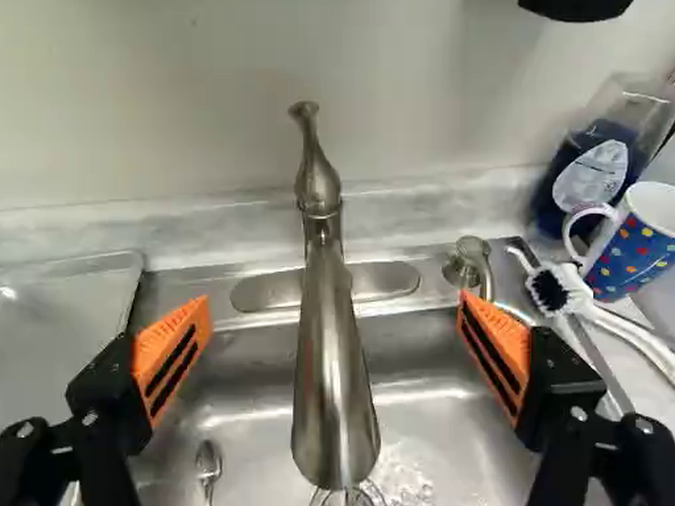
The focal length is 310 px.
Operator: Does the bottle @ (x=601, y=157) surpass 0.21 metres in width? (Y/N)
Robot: N.
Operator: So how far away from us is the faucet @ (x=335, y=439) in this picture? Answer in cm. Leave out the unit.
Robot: 16.2
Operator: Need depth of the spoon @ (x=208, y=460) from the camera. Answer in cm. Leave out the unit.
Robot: 45.7
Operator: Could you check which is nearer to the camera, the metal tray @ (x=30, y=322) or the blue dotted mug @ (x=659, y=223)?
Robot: blue dotted mug
